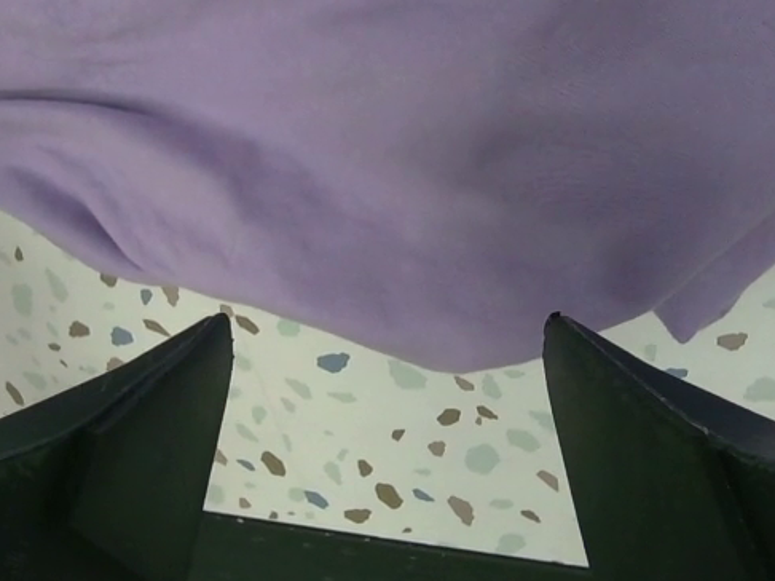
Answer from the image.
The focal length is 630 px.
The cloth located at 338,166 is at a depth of 0.218 m.
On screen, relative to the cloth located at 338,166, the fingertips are lower.
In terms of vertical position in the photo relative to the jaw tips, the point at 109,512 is further down.
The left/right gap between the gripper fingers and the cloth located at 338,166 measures 0.017 m left.
